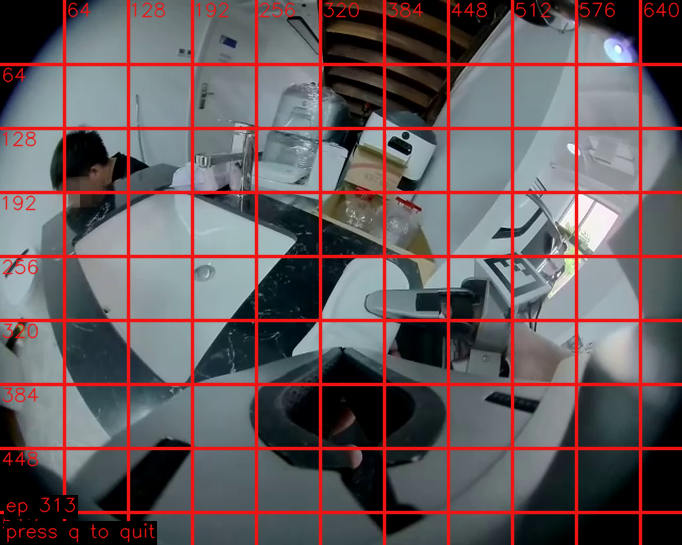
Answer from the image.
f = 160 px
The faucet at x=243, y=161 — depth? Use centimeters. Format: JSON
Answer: {"result_cm": 28.6}
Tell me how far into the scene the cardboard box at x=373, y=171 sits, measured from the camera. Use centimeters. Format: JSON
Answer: {"result_cm": 83.9}
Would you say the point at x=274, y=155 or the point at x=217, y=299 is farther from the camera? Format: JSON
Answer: {"result": "point at x=274, y=155"}
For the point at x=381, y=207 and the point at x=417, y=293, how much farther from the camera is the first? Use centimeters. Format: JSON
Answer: {"result_cm": 81.1}
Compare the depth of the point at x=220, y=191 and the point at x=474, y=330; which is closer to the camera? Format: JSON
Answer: {"result": "point at x=474, y=330"}
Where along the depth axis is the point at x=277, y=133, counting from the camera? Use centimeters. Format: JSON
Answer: {"result_cm": 100.5}
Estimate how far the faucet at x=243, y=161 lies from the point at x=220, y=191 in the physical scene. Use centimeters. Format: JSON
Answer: {"result_cm": 11.3}
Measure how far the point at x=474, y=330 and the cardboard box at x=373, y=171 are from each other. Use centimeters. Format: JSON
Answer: {"result_cm": 95.9}
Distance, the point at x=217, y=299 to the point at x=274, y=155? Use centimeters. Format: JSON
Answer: {"result_cm": 142.8}
